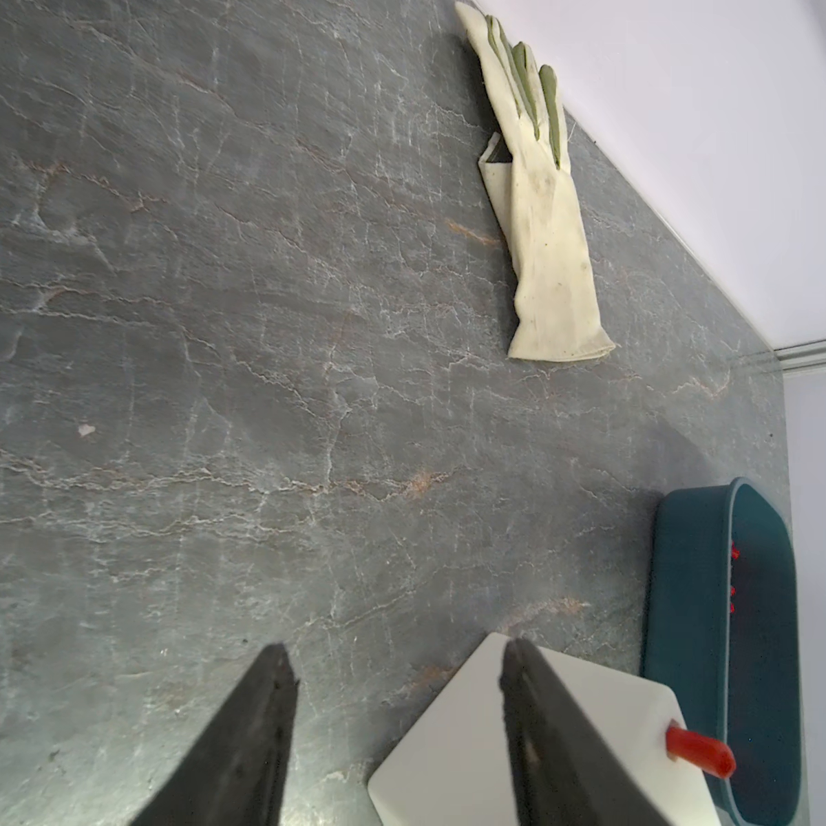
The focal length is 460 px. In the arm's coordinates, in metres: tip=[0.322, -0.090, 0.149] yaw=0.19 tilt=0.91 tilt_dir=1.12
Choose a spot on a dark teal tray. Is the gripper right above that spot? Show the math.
Dark teal tray: pixel (725, 658)
Spot straight below the gripper: (201, 591)
Gap right in the picture: about 0.348 m
Gap up in the picture: about -0.066 m
Picture right, in the arm's axes = (cos(yaw), sin(yaw)) = (cos(0.19), sin(0.19)) = (0.982, 0.189)
Picture up, in the arm's axes = (-sin(yaw), cos(yaw)) = (-0.189, 0.982)
Move = gap right * picture right + gap up * picture up = 0.348 * (0.982, 0.189) + (-0.066) * (-0.189, 0.982) = (0.354, 0.001) m
Target = tip + move = (0.322, -0.090) + (0.354, 0.001) = (0.676, -0.089) m
Length of the move = sqrt(0.354^2 + 0.001^2) = 0.354 m
Lined up (within 0.02 m)? 0.354 >= 0.02, so no
